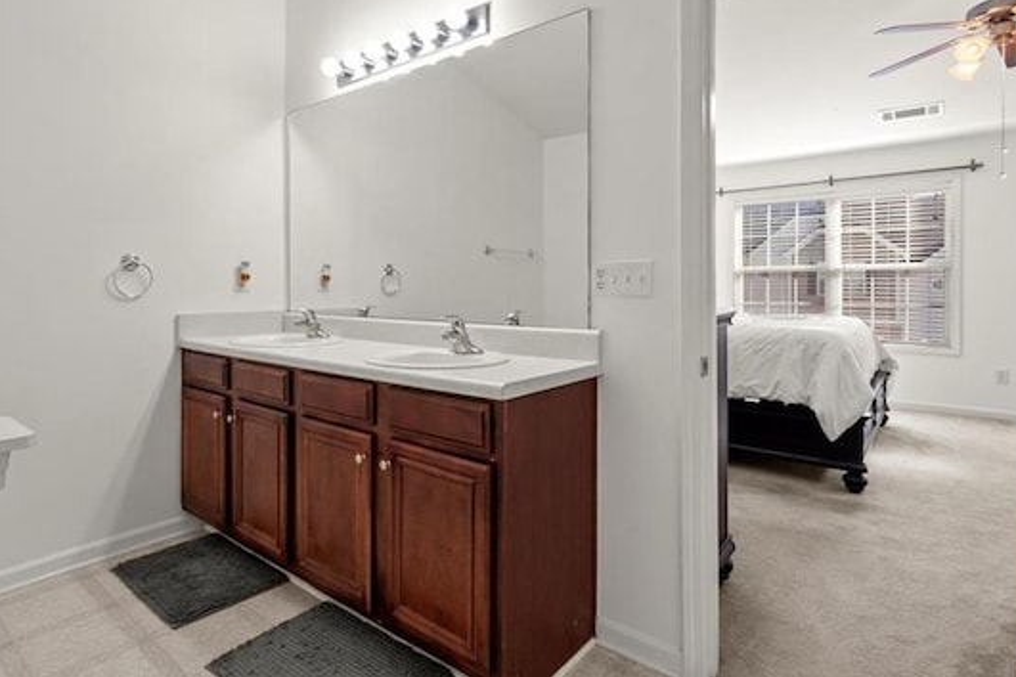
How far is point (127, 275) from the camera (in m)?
2.58
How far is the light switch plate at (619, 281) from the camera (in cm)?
188.3
